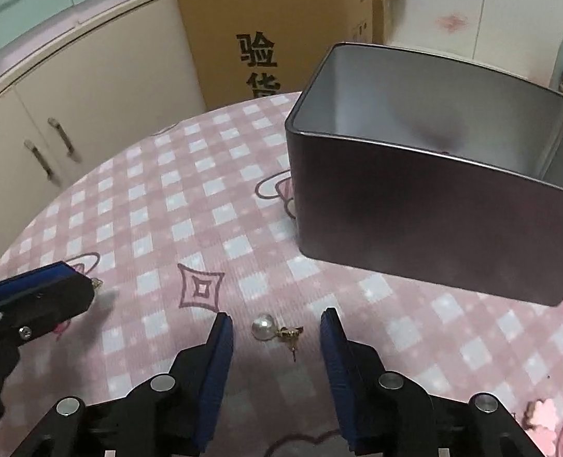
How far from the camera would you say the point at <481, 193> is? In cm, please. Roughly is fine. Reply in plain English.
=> The point at <481, 193> appears at a camera distance of 9 centimeters.
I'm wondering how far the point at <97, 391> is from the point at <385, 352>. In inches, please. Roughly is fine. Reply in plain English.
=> The segment joining the point at <385, 352> and the point at <97, 391> has a length of 5 inches.
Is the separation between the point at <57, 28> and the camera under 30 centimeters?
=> no
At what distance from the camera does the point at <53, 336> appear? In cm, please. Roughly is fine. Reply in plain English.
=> The z-distance from the camera to the point at <53, 336> is 13 centimeters.
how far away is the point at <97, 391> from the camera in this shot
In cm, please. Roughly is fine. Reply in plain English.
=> Seen from the camera, the point at <97, 391> lies at a depth of 11 centimeters.
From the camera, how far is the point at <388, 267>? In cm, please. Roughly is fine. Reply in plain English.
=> In this image, the depth of the point at <388, 267> is roughly 14 centimeters.
